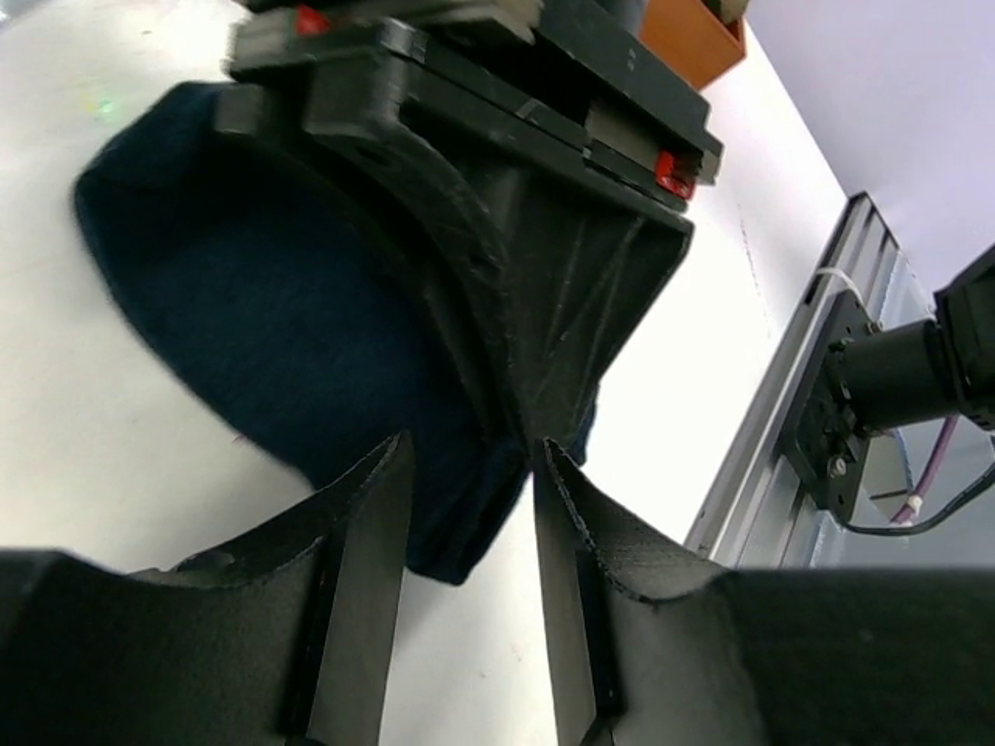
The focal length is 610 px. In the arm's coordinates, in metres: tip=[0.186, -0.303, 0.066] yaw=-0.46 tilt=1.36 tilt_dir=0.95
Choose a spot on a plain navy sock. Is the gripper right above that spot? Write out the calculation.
Plain navy sock: pixel (251, 311)
Going straight down, the gripper lands at: (366, 491)
Gap right in the image ≈ -0.046 m
Gap up in the image ≈ 0.045 m
Image right, in the arm's axes = (cos(yaw), sin(yaw)) = (cos(-0.46), sin(-0.46)) = (0.896, -0.444)
Image up, in the arm's axes = (-sin(yaw), cos(yaw)) = (0.444, 0.896)
Move = gap right × image right + gap up × image up = -0.046 × (0.896, -0.444) + 0.045 × (0.444, 0.896) = (-0.021, 0.061) m
Goal = tip + move = (0.186, -0.303) + (-0.021, 0.061) = (0.165, -0.242) m
Length of the move = √((-0.021)² + 0.061²) = 0.065 m
Lined up (within 0.02 m)? 0.065 ≥ 0.02, so no
